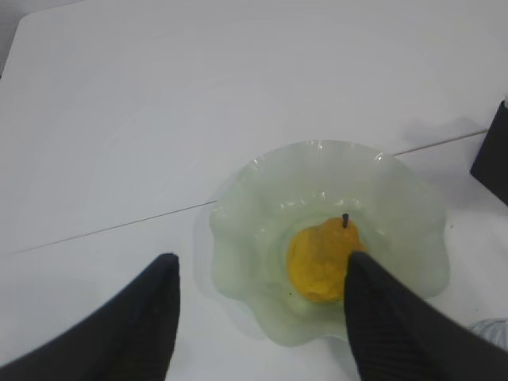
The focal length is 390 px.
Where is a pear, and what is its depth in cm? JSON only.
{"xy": [318, 261], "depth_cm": 32.9}
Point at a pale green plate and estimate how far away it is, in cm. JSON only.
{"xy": [238, 206], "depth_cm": 40.5}
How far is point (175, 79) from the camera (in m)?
0.627
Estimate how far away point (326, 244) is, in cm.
32.2
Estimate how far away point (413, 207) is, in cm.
37.7
